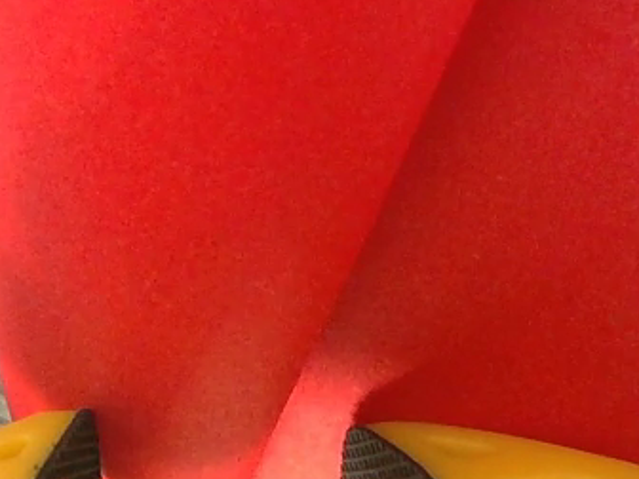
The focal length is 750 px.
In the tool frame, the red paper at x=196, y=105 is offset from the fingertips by 0.4 cm to the left, 4.5 cm up and 0.0 cm forward.
